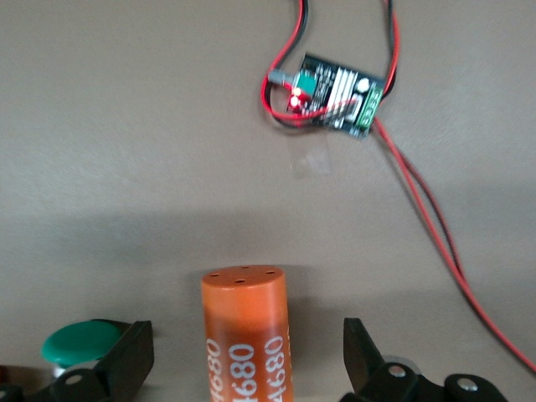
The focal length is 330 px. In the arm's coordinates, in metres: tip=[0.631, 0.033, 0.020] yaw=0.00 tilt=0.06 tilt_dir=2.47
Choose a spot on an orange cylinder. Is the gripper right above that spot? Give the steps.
Orange cylinder: at (244, 297)
Where the gripper would land: (250, 327)
Error right in the picture ≈ -0.001 m
Error up in the picture ≈ 0.020 m
Picture right, in the arm's axes = (cos(yaw), sin(yaw)) = (cos(0.00), sin(0.00)) = (1.000, 0.000)
Picture up, in the arm's axes = (-sin(yaw), cos(yaw)) = (0.000, 1.000)
Move = error right · picture right + error up · picture up = -0.001 · (1.000, 0.000) + 0.020 · (0.000, 1.000) = (-0.001, 0.020) m
Goal = tip + move = (0.631, 0.033) + (-0.001, 0.020) = (0.630, 0.053) m
Length of the move = √((-0.001)² + 0.020²) = 0.02002 m
Lined up (within 0.02 m)? 0.02002 ≥ 0.02, so no
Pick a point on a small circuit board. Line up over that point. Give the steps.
Small circuit board: at (350, 92)
Where the gripper would land: (250, 327)
Error right in the picture ≈ 0.056 m
Error up in the picture ≈ 0.122 m
Picture right, in the arm's axes = (cos(yaw), sin(yaw)) = (cos(0.00), sin(0.00)) = (1.000, 0.000)
Picture up, in the arm's axes = (-sin(yaw), cos(yaw)) = (0.000, 1.000)
Move = error right · picture right + error up · picture up = 0.056 · (1.000, 0.000) + 0.122 · (0.000, 1.000) = (0.056, 0.122) m
Goal = tip + move = (0.631, 0.033) + (0.056, 0.122) = (0.687, 0.155) m
Length of the move = √(0.056² + 0.122²) = 0.134 m
Lined up before the move (within 0.02 m)? 0.134 ≥ 0.02, so no
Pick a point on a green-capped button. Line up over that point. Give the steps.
Green-capped button: at (80, 342)
Where the gripper would land: (250, 327)
Error right in the picture ≈ -0.097 m
Error up in the picture ≈ -0.014 m
Picture right, in the arm's axes = (cos(yaw), sin(yaw)) = (cos(0.00), sin(0.00)) = (1.000, 0.000)
Picture up, in the arm's axes = (-sin(yaw), cos(yaw)) = (0.000, 1.000)
Move = error right · picture right + error up · picture up = -0.097 · (1.000, 0.000) + (-0.014) · (0.000, 1.000) = (-0.097, -0.014) m
Goal = tip + move = (0.631, 0.033) + (-0.097, -0.014) = (0.534, 0.019) m
Length of the move = √((-0.097)² + (-0.014)²) = 0.098 m
Lined up before the move (within 0.02 m)? 0.098 ≥ 0.02, so no
